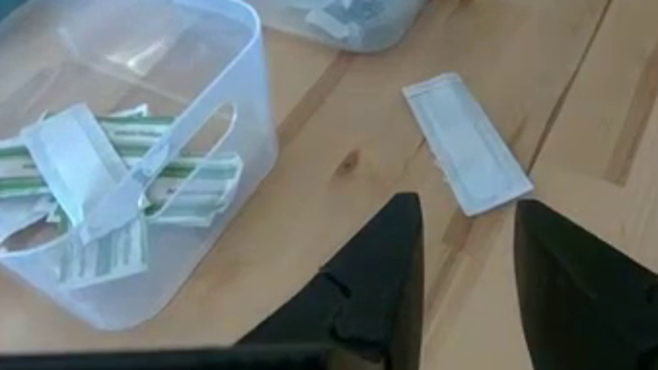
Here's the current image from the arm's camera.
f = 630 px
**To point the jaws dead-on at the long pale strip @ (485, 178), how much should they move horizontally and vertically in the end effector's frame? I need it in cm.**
Move 2 cm right and 8 cm down.

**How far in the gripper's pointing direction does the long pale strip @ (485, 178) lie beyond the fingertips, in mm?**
181 mm or so.

